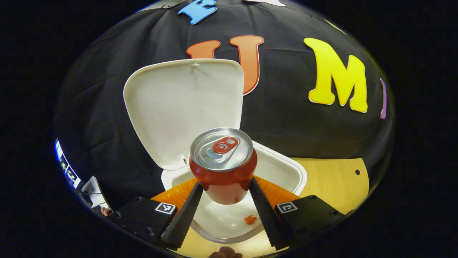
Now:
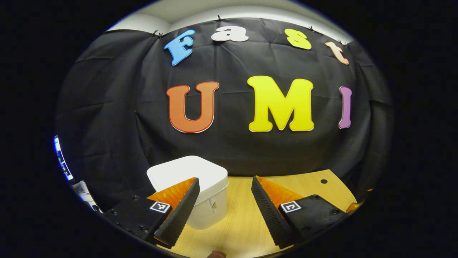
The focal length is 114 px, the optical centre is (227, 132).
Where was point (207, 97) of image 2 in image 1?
[248, 52]
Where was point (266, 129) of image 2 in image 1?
[327, 101]
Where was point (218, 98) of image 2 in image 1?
[263, 54]
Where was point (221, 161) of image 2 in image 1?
[262, 138]
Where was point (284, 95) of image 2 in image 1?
[345, 67]
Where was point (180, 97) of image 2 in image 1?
[207, 54]
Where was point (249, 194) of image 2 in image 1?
hidden
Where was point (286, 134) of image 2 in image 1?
[344, 112]
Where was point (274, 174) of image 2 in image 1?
[319, 157]
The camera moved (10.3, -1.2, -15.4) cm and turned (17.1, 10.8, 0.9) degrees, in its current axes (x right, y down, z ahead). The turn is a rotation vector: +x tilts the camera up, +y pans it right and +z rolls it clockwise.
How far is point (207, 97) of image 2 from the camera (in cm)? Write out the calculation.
Match in image 1: (248, 52)
Lens distortion: too large to triangulate
Estimated depth ~ 52.5 cm
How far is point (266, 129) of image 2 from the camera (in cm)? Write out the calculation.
Match in image 1: (327, 101)
Lens distortion: too large to triangulate
Estimated depth ~ 50.2 cm
